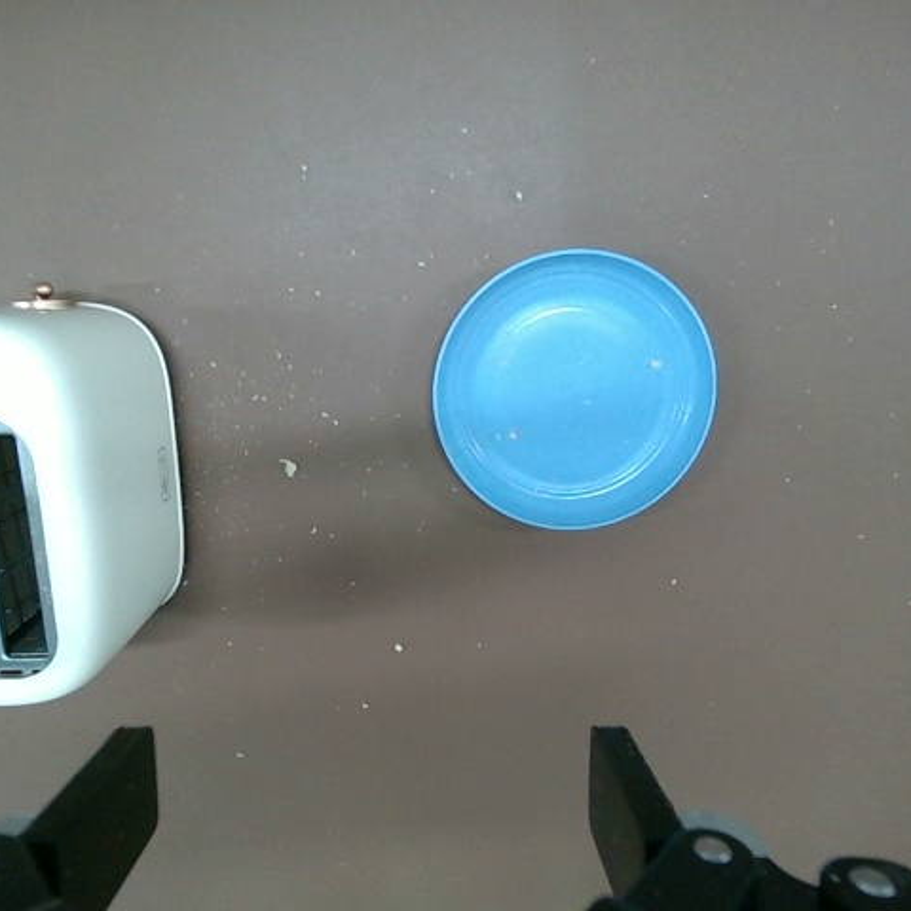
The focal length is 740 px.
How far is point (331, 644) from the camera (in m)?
0.58
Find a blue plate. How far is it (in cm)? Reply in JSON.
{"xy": [574, 384], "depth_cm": 53.2}
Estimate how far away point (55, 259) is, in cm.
51.5
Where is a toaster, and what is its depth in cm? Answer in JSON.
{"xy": [38, 397], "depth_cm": 37.8}
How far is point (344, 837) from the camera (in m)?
0.63
